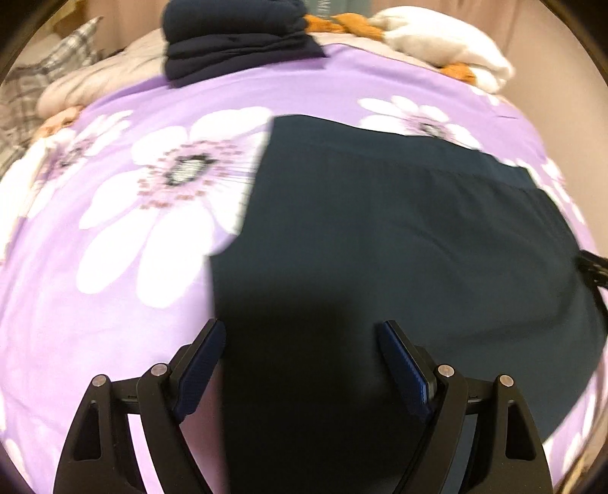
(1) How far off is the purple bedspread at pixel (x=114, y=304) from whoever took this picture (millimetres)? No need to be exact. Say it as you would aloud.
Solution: One hundred twenty-seven millimetres
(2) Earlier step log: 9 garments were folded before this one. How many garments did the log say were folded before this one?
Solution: 9 garments
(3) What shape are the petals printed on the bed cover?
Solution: The petals are elongated with rounded ends.
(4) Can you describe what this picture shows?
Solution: A gripper's dark fingers reach toward a dark piece of fabric spread on a bed with a floral cover, with a folded dark stack and other cloths toward the back.
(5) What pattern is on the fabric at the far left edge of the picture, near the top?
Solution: It has a plaid, checked pattern.
